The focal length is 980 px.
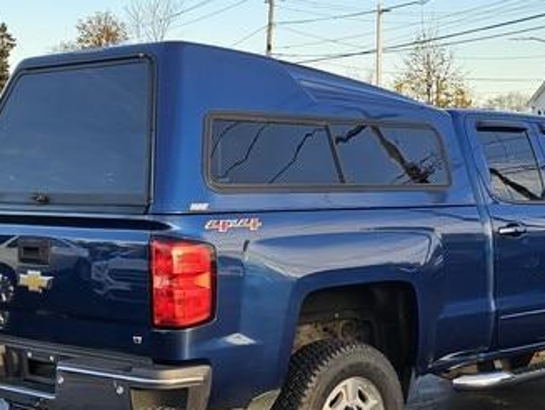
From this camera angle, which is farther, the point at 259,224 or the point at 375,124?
the point at 375,124

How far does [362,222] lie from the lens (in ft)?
15.6

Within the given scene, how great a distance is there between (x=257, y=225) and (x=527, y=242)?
203cm

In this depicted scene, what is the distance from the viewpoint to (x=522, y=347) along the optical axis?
18.7 feet

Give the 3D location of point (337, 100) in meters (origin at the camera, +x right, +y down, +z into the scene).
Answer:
(0.34, -0.54, 5.04)

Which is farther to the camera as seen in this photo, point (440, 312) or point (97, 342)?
point (440, 312)

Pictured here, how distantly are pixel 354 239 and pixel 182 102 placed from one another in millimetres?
1052

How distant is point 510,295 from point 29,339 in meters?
2.65

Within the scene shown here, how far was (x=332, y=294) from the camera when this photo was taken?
4811 mm

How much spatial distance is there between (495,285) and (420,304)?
649mm

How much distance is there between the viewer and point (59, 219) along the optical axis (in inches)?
178

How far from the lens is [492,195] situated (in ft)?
18.2

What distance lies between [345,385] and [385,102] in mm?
1581

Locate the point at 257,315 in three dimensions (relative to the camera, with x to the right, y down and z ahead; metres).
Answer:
(-0.06, 0.48, 4.25)

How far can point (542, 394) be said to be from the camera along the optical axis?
6978 millimetres

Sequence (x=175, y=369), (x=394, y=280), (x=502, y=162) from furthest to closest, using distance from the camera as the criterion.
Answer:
1. (x=502, y=162)
2. (x=394, y=280)
3. (x=175, y=369)

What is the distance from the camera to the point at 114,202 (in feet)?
14.3

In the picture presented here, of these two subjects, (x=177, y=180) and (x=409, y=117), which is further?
(x=409, y=117)

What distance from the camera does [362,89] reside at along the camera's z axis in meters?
5.26

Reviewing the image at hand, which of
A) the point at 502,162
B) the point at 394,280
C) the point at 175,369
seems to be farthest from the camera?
the point at 502,162

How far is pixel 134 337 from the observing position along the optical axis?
13.6 feet

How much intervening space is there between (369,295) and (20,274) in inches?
67.7

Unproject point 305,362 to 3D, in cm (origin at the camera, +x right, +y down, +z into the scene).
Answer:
(16, 73, 457)
